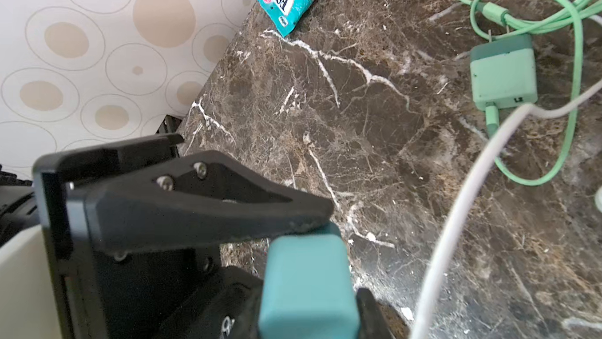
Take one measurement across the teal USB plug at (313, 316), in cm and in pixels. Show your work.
Real size ≈ 2.5 cm
Endpoints: (259, 316), (358, 316)
Size in pixels = 358 − 259 = 99 px
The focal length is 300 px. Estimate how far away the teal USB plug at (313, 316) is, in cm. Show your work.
Distance = focal length × real size ÷ size in pixels = 300 × 2.5 ÷ 99 = 7.6 cm
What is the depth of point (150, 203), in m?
0.101
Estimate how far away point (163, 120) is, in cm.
66.1
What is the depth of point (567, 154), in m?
0.207
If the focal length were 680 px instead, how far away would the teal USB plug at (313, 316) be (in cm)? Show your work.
Distance = focal length × real size ÷ size in pixels = 680 × 2.5 ÷ 99 = 17.2 cm
